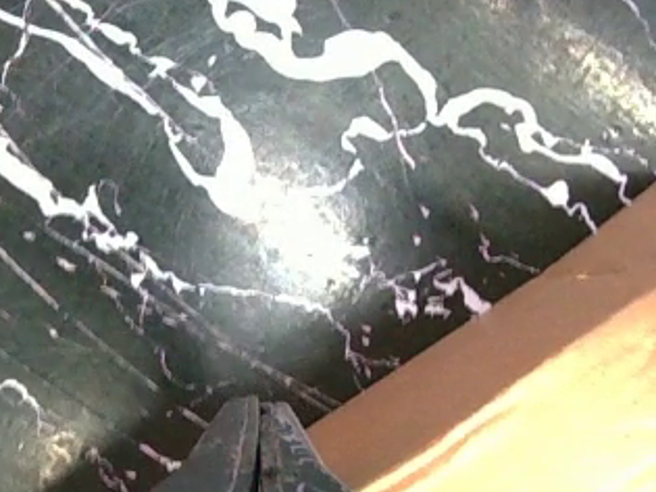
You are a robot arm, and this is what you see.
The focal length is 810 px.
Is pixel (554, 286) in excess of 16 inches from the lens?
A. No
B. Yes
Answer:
A. No
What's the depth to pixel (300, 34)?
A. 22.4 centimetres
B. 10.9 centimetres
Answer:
A. 22.4 centimetres
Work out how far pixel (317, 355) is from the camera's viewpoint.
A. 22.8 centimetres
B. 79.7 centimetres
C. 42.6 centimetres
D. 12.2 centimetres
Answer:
A. 22.8 centimetres
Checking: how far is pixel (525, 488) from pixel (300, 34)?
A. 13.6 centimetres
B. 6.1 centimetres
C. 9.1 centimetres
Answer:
A. 13.6 centimetres
